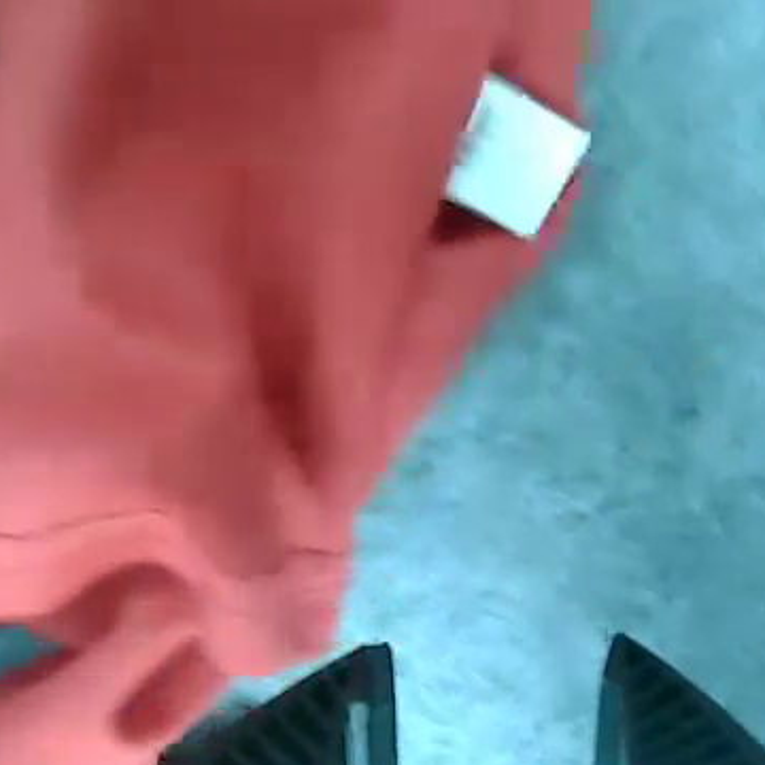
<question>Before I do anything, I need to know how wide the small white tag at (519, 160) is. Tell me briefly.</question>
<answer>About 15 millimeters.</answer>
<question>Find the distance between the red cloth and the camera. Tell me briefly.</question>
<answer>I'd estimate 131 millimeters.</answer>
